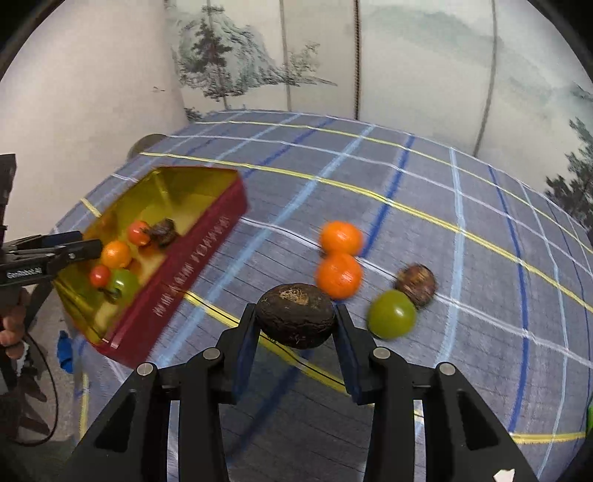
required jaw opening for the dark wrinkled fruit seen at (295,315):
1.4 in
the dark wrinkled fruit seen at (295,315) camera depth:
3.9 in
